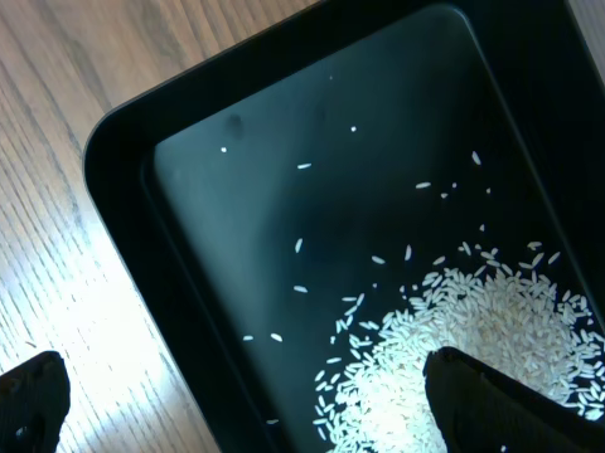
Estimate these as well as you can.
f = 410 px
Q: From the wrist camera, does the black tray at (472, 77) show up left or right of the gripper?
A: right
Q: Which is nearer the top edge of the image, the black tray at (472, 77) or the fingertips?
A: the black tray at (472, 77)
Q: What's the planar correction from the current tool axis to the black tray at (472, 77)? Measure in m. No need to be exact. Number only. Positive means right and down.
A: (0.10, -0.05)
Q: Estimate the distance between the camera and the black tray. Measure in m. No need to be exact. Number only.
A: 0.18
